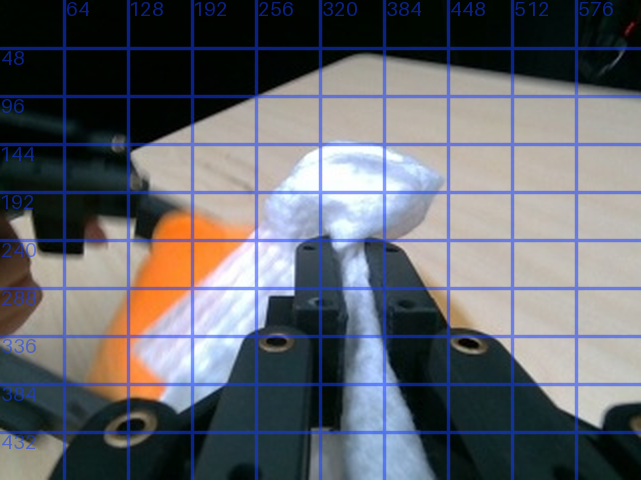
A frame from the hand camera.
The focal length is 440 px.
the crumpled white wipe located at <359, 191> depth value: 0.121 m.
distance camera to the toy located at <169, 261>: 0.137 m.
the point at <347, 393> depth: 0.075 m.
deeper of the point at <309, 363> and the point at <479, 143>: The point at <479, 143>.
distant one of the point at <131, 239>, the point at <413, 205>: The point at <131, 239>.
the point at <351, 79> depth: 0.587 m.
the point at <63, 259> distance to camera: 0.348 m.
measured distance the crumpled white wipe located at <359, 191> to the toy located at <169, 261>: 0.064 m.
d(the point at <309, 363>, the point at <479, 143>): 0.383 m.
